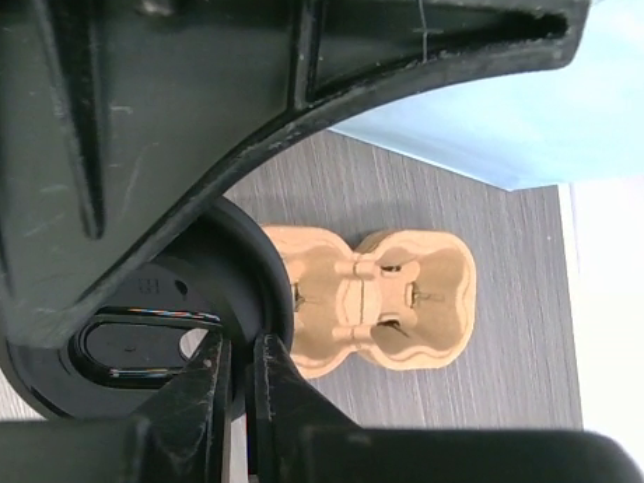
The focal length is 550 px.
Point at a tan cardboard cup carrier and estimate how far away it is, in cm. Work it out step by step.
Position in the image: (378, 300)
Endpoints: (368, 237), (378, 364)
Size in the image = √((378 - 368)² + (364 - 237)²) = 127 px
Actual size ≈ 9.4 cm
Distance = focal length × actual size / size in the image = 550 × 9.4 / 127 = 40.7 cm
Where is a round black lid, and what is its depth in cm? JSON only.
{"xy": [135, 349], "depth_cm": 14.6}
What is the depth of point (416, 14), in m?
0.083
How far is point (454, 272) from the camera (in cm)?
43.4
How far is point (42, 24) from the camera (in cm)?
8.4
